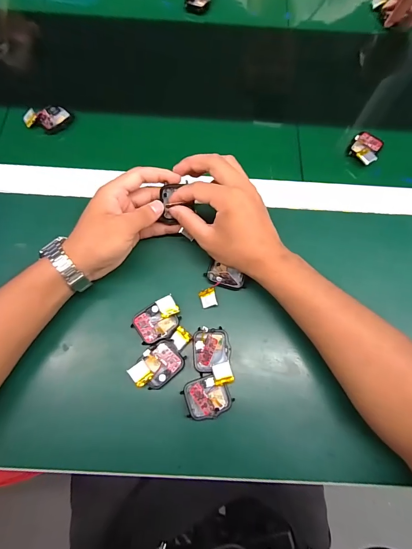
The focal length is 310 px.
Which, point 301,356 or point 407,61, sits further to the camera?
point 407,61

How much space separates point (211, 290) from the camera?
13.41 inches

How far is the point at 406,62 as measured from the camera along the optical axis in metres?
0.634

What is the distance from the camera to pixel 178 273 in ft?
1.177

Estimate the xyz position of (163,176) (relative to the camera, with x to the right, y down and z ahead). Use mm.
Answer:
(-44, -104, 323)

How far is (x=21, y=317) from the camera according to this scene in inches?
11.21

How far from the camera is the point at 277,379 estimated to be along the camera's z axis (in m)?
0.323

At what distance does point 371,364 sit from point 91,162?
0.454 m

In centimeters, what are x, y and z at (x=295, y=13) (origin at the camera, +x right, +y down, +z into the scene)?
(25.9, -75.3, 88.2)

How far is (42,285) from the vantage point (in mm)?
287

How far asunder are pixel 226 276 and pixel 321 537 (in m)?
0.436

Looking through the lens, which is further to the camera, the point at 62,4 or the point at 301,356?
the point at 62,4

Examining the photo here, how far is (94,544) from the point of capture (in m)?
0.412

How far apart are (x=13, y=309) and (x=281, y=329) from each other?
0.880 feet

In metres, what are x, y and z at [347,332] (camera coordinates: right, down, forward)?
(0.130, 0.053, 0.279)

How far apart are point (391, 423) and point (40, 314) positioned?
0.333 metres

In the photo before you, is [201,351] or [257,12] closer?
[201,351]

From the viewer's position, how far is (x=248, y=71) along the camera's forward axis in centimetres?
94.6

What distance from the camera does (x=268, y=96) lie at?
0.989 meters

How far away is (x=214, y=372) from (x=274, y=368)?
0.068 meters

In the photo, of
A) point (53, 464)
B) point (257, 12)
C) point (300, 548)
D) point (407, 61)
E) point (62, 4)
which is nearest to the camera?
point (53, 464)

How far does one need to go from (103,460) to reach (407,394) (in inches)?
11.45

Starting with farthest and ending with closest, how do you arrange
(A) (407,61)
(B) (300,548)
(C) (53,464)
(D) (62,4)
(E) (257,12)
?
(E) (257,12) → (A) (407,61) → (D) (62,4) → (B) (300,548) → (C) (53,464)
